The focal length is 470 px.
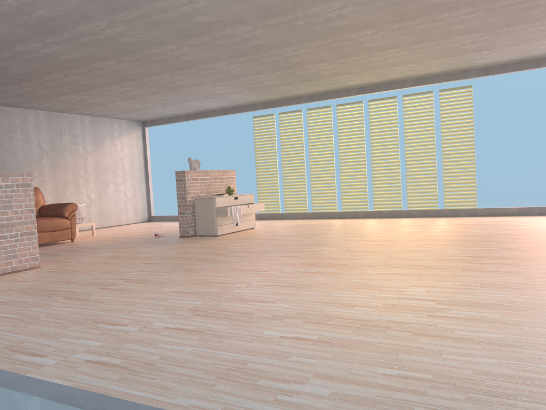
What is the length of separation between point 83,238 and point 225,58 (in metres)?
4.28

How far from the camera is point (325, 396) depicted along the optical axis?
171 cm

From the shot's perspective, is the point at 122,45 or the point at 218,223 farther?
the point at 218,223

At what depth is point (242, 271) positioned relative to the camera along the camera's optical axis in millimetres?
4250

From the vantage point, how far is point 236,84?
794 centimetres

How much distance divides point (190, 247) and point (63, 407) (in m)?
4.78

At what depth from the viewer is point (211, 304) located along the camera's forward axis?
3.16 meters

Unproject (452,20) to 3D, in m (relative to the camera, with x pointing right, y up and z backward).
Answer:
(2.01, 2.06, -5.29)

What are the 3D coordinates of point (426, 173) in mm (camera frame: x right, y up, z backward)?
(2739, 567, -8447)

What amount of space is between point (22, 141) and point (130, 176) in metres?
2.74

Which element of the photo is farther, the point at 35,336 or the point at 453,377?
the point at 35,336

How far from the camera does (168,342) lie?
2423 mm

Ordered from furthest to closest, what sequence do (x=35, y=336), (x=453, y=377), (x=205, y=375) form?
(x=35, y=336) > (x=205, y=375) > (x=453, y=377)

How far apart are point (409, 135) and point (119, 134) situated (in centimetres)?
655

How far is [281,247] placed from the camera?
5652 millimetres

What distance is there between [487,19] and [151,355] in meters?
5.14

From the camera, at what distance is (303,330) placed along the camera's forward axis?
2.48 m

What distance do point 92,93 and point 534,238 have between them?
694 cm

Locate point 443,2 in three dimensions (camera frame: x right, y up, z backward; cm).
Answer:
(170, 202, -473)

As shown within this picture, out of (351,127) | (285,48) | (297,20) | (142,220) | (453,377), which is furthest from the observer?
(142,220)

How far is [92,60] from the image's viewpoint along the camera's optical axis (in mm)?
6019

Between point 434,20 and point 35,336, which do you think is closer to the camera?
point 35,336

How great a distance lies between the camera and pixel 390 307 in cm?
282
